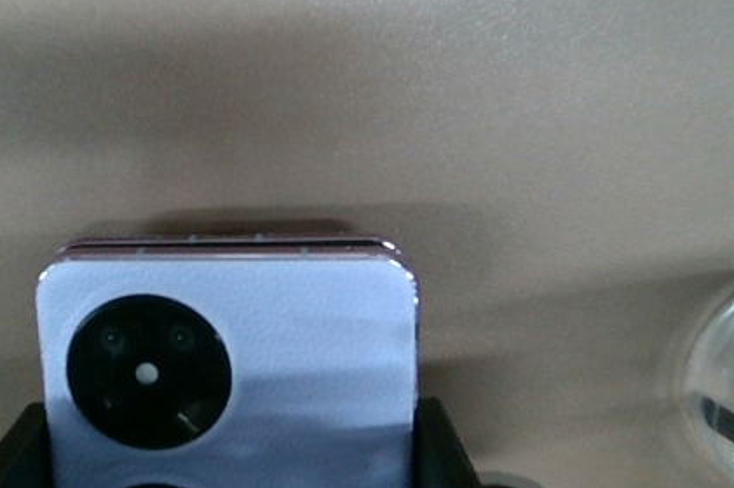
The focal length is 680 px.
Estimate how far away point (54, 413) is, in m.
0.131
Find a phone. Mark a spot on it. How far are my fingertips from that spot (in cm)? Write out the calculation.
Where the fingertips would meet: pixel (235, 420), depth ≈ 16.4 cm
Phone: pixel (231, 391), depth ≈ 12.9 cm
Ahead = object depth - fingertip depth = 12.9 - 16.4 = -3.5 cm
Right of the fingertips ≈ 0.1 cm
Down from the fingertips ≈ -1.9 cm
Distance = √(ahead² + right² + down²) = √((-3.5)² + 0.1² + (-1.9)²) = 4.0 cm
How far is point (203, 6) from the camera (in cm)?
14.9
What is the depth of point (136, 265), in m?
0.126
